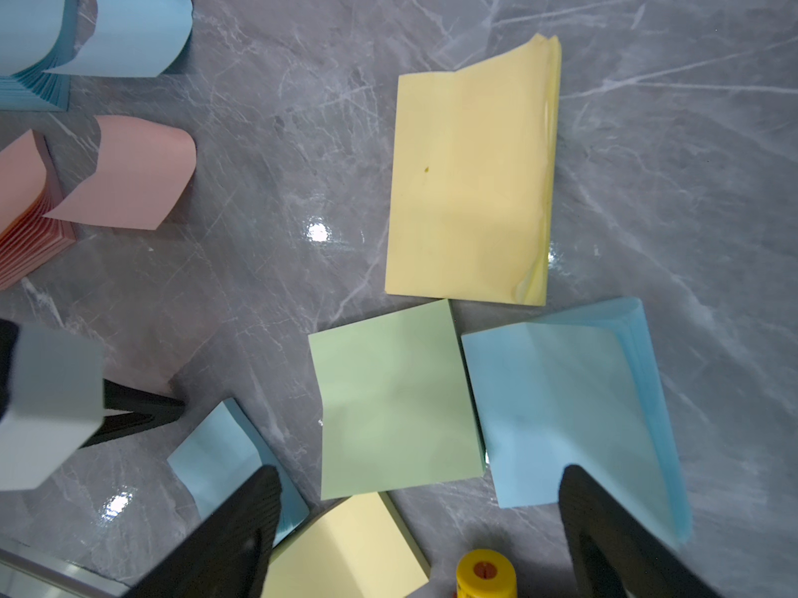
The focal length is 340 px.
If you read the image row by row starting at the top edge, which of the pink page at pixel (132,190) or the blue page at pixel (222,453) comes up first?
The pink page.

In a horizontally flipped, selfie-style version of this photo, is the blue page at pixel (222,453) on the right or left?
Right.

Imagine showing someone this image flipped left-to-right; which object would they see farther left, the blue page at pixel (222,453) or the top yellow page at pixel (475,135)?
The top yellow page.

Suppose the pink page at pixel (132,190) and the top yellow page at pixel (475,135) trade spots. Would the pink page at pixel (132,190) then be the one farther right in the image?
Yes.

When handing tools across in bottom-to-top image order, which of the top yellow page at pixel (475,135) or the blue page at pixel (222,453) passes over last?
The top yellow page.

